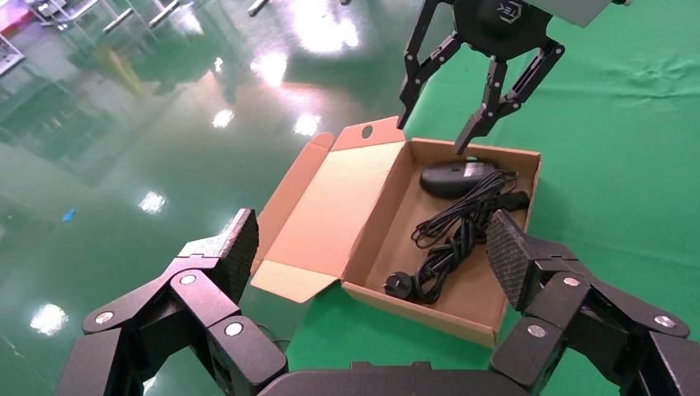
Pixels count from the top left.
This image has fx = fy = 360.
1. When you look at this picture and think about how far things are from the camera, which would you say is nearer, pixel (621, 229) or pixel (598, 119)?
pixel (621, 229)
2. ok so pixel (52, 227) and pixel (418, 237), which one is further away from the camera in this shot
pixel (52, 227)
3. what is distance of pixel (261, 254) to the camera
approx. 22.0 inches
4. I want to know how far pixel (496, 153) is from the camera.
approx. 18.6 inches
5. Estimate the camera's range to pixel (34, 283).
approx. 29.0 inches
